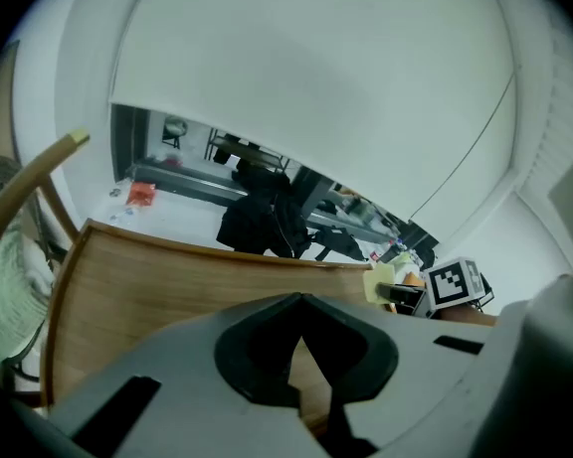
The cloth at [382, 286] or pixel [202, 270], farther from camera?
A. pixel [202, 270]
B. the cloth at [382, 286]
B. the cloth at [382, 286]
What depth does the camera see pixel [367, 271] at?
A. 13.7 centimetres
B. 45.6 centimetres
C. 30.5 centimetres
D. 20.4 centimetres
C. 30.5 centimetres
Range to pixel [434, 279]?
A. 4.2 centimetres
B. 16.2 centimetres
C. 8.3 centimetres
B. 16.2 centimetres
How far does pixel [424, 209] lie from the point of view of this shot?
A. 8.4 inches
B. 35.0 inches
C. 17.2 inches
B. 35.0 inches
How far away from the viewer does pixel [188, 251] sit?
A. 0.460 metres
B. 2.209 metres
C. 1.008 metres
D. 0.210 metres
D. 0.210 metres
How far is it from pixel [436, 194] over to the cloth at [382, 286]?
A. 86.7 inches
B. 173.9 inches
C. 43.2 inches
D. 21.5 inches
C. 43.2 inches
